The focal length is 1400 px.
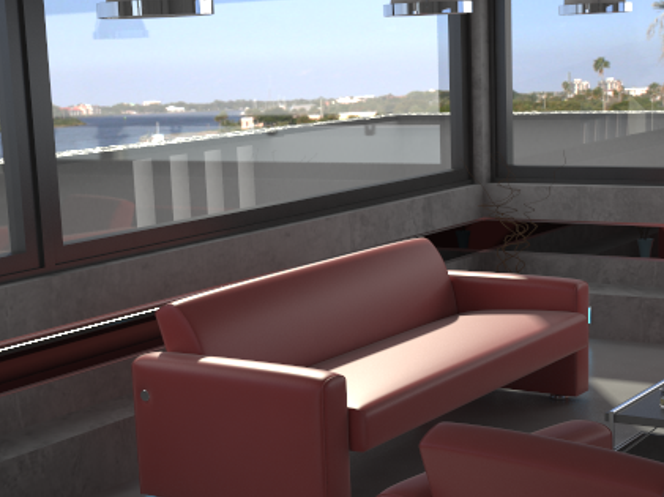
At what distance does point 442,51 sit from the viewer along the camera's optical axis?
32.0 ft

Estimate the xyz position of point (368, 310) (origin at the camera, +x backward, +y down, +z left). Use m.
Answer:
(-7.18, 0.32, -0.19)

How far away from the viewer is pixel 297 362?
6.62m

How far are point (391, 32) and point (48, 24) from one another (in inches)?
122

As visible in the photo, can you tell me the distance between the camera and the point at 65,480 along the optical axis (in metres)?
6.19

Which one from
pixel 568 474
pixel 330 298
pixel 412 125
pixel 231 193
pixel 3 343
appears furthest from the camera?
pixel 412 125

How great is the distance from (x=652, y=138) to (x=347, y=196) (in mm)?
2219

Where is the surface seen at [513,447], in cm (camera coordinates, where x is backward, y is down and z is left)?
(-378, 54, -49)

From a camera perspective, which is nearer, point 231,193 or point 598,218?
point 231,193

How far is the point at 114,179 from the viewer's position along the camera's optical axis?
706cm

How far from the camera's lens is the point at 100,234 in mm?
6987

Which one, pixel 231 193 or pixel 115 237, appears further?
pixel 231 193

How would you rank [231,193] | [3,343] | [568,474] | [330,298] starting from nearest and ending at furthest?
[568,474] → [3,343] → [330,298] → [231,193]

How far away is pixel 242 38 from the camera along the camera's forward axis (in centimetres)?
788

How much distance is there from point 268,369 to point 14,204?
62.9 inches

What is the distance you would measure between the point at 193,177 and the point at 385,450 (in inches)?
72.9

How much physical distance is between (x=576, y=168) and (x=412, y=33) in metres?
1.49

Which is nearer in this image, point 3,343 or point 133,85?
point 3,343

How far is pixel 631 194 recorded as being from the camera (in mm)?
9408

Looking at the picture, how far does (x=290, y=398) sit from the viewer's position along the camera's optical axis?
18.4 feet

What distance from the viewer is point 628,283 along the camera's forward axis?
950cm

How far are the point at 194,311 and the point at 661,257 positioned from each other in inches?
166

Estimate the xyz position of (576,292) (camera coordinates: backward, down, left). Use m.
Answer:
(-7.52, 0.24, -1.31)
